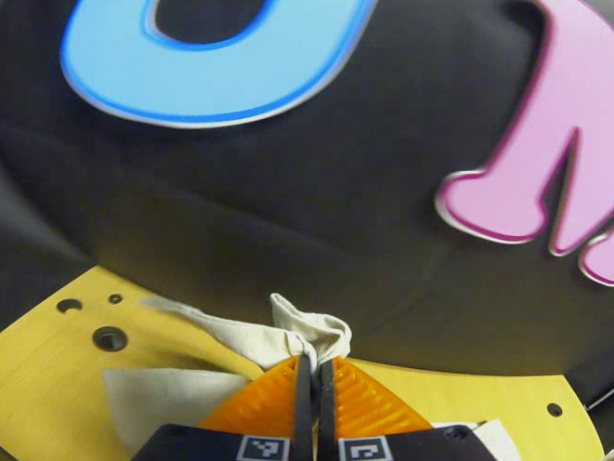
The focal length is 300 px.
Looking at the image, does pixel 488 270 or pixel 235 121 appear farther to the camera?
pixel 488 270

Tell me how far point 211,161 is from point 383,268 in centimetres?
20.3

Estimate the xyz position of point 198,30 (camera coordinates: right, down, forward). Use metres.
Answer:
(-0.088, -0.178, 0.172)

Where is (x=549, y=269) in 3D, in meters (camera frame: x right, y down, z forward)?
(0.275, 0.052, 0.253)

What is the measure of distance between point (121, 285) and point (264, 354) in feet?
1.473

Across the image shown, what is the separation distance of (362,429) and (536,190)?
0.836 ft

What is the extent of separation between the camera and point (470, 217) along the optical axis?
23.4 cm

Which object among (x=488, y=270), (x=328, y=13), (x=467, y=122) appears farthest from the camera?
(x=488, y=270)

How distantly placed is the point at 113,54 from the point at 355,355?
1.861 feet

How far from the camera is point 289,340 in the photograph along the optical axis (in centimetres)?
14.6

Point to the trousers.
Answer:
(290, 332)

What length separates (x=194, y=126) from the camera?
8.75 inches

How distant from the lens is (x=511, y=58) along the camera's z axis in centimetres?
14.8

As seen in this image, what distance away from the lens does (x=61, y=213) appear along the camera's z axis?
1.170 feet

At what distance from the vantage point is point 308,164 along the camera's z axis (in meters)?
0.234

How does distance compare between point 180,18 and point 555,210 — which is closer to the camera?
point 180,18

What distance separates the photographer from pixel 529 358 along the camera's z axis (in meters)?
0.394

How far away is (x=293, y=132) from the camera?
0.218 m
